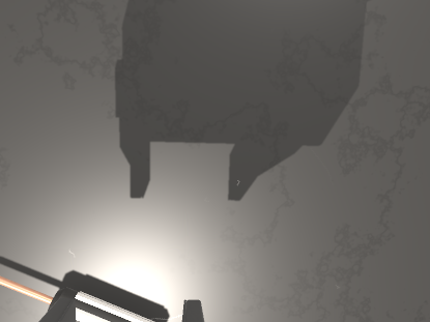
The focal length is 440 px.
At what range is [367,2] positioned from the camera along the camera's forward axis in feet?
0.73

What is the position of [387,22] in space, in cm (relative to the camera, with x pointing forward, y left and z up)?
(22.3, -8.6, 6.9)

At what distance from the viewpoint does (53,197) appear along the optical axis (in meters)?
0.23

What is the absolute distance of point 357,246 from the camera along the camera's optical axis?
238mm

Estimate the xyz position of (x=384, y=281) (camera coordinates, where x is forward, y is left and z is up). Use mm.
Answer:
(240, -94, -67)

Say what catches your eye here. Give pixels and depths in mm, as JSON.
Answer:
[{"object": "screwdriver", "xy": [98, 319], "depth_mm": 221}]

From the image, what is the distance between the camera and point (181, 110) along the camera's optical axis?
0.23 metres

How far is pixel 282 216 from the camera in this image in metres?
0.23

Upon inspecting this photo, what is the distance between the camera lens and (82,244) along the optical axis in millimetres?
235

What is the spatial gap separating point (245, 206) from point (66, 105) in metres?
0.10

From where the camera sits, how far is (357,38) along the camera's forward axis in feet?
0.73

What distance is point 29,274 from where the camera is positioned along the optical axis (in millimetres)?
237
